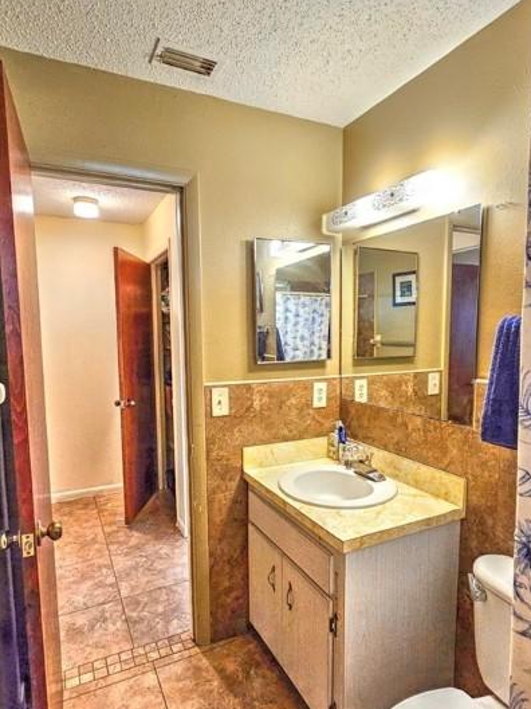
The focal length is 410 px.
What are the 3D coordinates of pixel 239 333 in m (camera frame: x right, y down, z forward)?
(-0.12, -0.09, 1.84)

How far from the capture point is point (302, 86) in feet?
5.60

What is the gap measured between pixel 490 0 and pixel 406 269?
835 millimetres

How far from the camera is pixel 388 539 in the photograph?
1.26m

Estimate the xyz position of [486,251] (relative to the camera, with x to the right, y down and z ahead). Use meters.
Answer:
(0.73, -0.34, 1.40)

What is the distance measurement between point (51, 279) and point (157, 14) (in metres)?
2.45

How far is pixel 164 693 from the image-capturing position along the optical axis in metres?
1.55

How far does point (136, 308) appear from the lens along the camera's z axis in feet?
10.2

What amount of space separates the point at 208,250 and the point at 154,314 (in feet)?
6.00

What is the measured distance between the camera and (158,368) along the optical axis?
3509 mm

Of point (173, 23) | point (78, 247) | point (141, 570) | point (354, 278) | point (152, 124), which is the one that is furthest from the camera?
point (78, 247)

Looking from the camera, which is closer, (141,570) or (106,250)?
(141,570)

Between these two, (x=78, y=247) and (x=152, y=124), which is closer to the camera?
(x=152, y=124)

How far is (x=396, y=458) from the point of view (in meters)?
1.70

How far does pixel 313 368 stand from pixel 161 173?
3.56 feet

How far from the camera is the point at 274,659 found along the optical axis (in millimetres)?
1726

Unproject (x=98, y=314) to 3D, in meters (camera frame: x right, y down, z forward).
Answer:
(-1.44, -0.33, 3.48)

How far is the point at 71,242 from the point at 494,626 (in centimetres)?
355

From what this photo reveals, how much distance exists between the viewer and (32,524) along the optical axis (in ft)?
3.36

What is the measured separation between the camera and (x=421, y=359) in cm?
165

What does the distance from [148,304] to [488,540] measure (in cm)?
288

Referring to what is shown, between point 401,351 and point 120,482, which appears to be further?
point 120,482

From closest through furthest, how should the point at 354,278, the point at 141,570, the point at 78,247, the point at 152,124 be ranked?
the point at 152,124 → the point at 354,278 → the point at 141,570 → the point at 78,247
